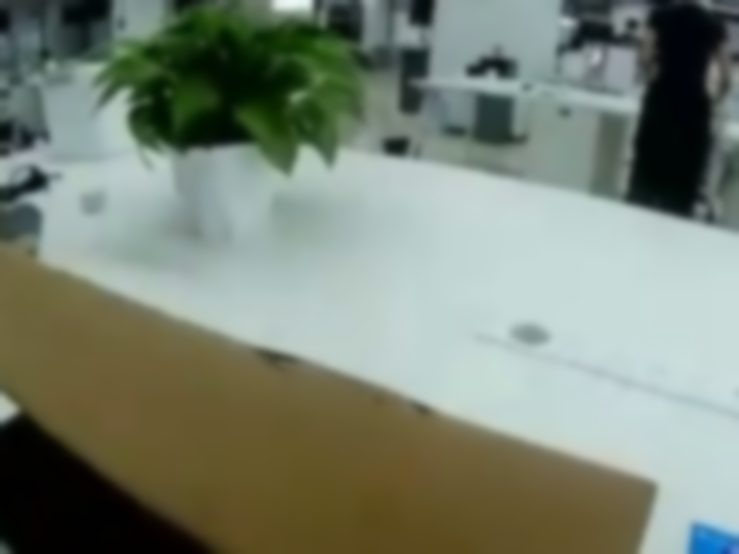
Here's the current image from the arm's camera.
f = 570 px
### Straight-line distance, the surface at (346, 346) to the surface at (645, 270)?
That's roughly 16.8 inches.

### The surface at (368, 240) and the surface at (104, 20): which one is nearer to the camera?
The surface at (368, 240), it seems.

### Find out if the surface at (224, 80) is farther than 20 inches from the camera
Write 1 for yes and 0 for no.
1

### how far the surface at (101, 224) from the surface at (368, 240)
About 17.1 inches.

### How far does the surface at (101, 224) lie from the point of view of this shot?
33.0 inches.

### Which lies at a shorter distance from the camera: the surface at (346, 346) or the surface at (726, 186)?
Should be the surface at (346, 346).

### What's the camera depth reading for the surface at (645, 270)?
27.1 inches, roughly.

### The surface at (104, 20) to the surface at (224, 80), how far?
I'd say 288.7 inches.

